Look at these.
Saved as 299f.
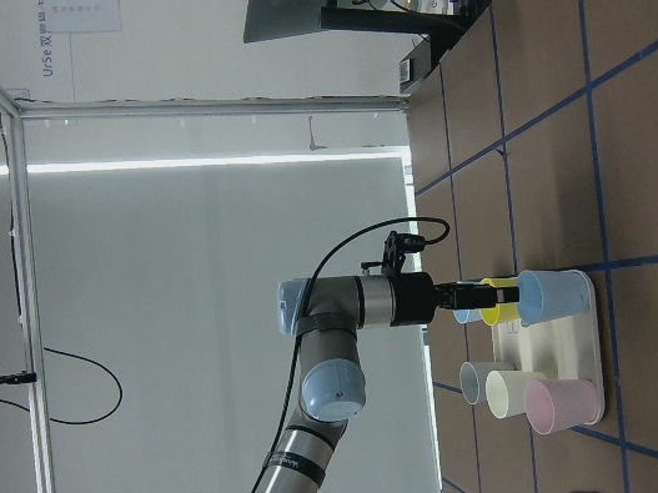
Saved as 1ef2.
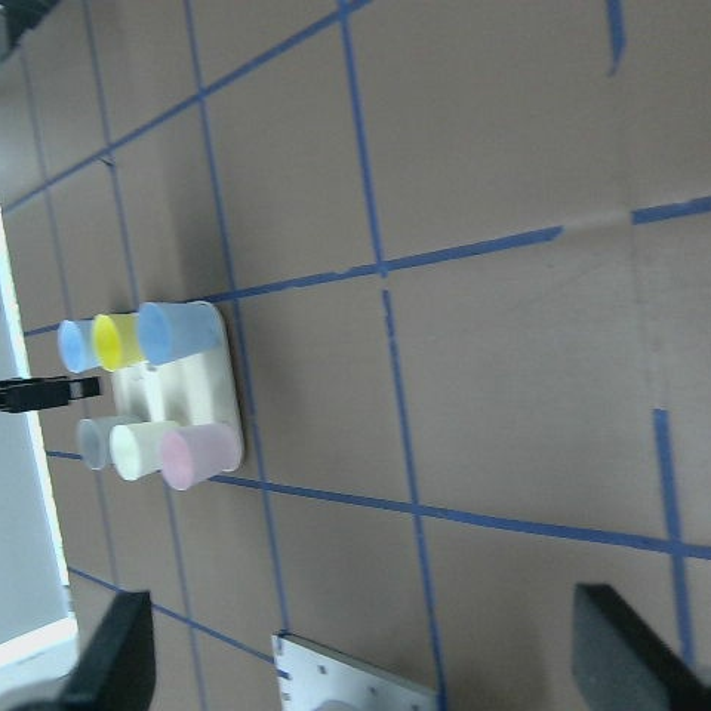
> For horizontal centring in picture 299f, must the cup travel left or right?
Left.
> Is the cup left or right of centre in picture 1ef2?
Left.
